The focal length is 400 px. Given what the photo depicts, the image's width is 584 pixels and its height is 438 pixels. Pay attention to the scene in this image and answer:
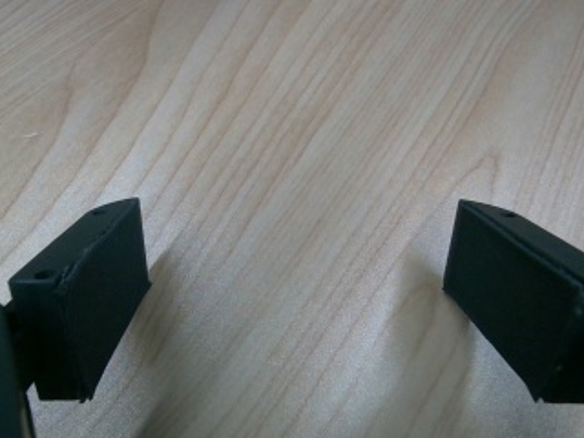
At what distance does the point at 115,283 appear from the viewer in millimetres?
75

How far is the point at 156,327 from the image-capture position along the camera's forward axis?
9.4 cm

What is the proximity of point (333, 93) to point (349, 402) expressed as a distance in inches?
3.63

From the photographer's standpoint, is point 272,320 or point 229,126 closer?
point 272,320

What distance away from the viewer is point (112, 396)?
0.087 m

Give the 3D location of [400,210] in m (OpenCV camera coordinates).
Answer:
(0.030, -0.002, 0.113)

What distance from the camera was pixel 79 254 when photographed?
64mm

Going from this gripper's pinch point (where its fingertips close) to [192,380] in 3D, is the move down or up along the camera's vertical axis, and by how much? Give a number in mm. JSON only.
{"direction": "down", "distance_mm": 31}

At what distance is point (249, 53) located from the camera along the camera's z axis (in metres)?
0.137

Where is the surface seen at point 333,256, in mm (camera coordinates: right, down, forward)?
(11, 10, 106)

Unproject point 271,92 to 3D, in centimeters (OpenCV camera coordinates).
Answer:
(-0.7, -4.2, 13.0)

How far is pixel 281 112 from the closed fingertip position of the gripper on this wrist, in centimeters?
4.3

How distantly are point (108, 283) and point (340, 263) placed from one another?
0.057 m

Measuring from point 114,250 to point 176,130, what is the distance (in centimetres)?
5.7

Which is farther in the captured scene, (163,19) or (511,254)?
(163,19)

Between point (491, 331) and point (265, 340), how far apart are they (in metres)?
0.049

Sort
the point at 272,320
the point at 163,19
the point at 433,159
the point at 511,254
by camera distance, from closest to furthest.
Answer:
the point at 511,254
the point at 272,320
the point at 433,159
the point at 163,19

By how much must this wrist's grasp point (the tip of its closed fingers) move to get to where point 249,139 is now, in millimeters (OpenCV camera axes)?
(-16, -31, 8)

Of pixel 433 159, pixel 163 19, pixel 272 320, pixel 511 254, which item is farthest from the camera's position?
pixel 163 19

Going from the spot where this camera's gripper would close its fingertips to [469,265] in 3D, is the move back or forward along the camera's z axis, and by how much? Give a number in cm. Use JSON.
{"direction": "back", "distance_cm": 2.6}

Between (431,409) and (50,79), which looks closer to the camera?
(431,409)

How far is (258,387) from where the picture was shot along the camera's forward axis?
0.296 ft

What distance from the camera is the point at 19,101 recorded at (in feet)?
0.400

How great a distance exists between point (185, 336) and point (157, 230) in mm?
30

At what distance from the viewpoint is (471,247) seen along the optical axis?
86 mm

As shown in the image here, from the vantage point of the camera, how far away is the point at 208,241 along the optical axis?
0.345ft

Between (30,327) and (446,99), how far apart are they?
13.0cm
